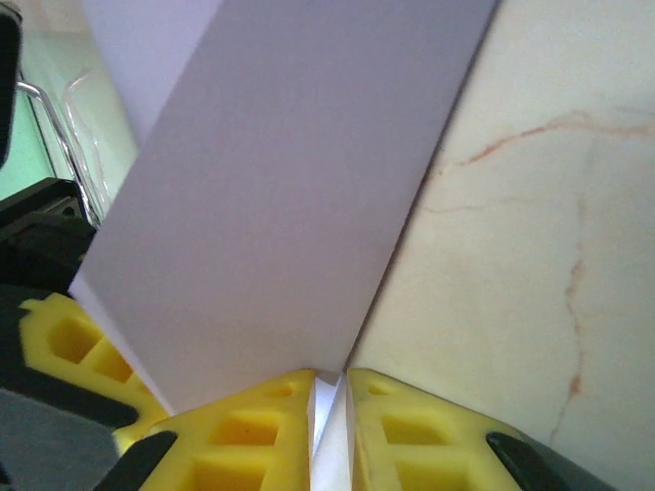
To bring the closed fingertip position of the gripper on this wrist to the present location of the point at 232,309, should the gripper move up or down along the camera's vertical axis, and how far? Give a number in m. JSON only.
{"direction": "up", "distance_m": 0.022}

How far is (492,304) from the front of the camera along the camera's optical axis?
6.0cm

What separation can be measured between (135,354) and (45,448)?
0.109 feet

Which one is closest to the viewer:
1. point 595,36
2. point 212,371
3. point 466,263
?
point 595,36

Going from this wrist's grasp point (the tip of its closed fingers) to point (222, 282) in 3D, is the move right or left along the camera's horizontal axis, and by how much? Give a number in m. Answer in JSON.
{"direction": "left", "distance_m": 0.020}

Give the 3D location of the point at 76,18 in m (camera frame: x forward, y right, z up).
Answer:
(0.189, -0.119, 0.108)

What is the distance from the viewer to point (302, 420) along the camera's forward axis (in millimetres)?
68

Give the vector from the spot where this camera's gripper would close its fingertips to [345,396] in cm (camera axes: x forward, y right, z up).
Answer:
(0.5, 0.4, -0.4)

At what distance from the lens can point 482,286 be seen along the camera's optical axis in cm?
6.1

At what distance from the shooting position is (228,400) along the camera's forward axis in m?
0.07

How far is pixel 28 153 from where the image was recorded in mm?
374

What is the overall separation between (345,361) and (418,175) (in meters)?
0.05

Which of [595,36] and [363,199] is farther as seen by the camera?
[363,199]

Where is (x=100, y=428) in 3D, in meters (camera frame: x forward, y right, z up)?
(0.081, -0.046, -0.037)

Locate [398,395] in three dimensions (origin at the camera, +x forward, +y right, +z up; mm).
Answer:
(77, 14, -29)

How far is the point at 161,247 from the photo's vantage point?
0.215 ft

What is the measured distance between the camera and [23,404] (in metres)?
0.08

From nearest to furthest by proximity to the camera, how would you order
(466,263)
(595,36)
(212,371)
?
(595,36), (466,263), (212,371)

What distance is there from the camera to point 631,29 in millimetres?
40

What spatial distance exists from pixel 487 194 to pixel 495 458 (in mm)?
38

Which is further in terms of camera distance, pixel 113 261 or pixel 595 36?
pixel 113 261

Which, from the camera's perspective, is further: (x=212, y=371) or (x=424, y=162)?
(x=212, y=371)

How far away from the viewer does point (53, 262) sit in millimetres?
106

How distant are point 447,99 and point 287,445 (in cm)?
5.5

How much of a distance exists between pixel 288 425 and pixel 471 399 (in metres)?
0.03

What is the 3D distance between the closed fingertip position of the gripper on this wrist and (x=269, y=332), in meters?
0.03

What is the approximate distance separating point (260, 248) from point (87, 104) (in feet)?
0.68
